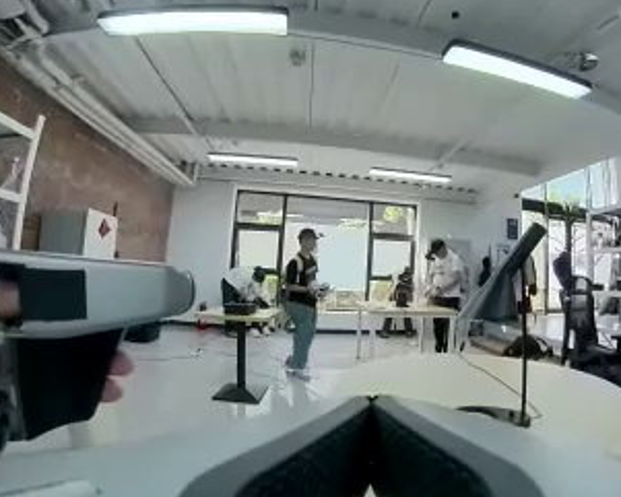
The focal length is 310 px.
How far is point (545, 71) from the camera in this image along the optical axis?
122.4 centimetres

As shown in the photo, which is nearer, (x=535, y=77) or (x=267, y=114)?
(x=535, y=77)

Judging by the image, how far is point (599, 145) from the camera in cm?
211.6

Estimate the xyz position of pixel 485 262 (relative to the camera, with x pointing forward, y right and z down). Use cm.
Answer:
(395.0, 247.1, 20.8)

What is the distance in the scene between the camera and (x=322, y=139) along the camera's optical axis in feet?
9.84

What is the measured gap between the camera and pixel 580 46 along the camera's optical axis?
1.21 meters

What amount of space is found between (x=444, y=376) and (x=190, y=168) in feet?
14.00

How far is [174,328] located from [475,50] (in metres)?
4.33

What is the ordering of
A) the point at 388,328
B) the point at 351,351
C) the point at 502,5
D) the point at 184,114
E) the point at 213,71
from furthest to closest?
the point at 388,328, the point at 351,351, the point at 184,114, the point at 213,71, the point at 502,5

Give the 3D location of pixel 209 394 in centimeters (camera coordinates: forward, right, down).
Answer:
(211.2, -74.4, 102.7)

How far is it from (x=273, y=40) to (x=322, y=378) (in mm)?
2531

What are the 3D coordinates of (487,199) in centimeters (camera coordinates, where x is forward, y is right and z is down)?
(378.9, 241.2, -70.0)

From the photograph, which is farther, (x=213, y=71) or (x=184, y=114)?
(x=184, y=114)

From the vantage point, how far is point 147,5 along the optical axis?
151.2cm

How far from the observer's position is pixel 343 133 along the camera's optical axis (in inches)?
117.86

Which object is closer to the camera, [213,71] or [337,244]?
[213,71]

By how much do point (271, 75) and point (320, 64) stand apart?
0.41m

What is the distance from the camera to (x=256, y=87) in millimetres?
2380

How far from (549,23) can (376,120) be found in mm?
1646

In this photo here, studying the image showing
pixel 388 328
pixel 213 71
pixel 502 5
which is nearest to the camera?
pixel 502 5

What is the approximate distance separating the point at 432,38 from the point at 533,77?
2.021ft

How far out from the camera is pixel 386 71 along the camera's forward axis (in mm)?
1951

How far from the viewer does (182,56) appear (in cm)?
203.5
